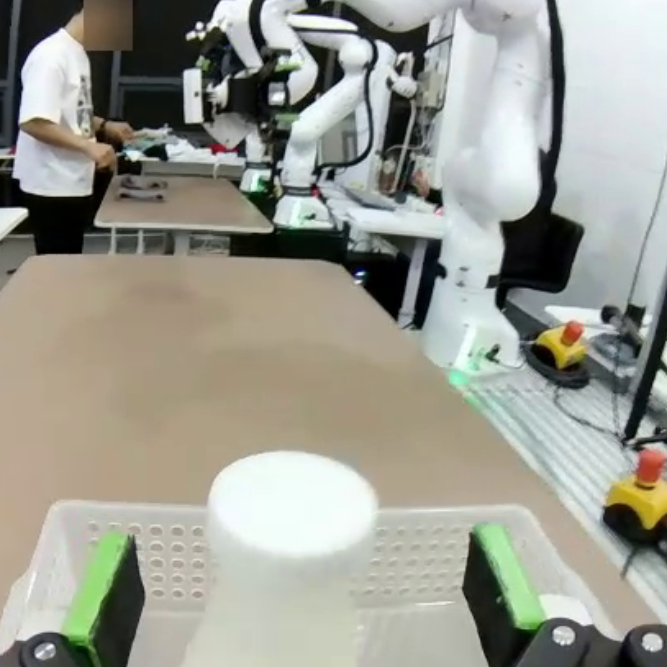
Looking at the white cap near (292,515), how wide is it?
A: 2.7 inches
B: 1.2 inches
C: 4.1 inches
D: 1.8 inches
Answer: D
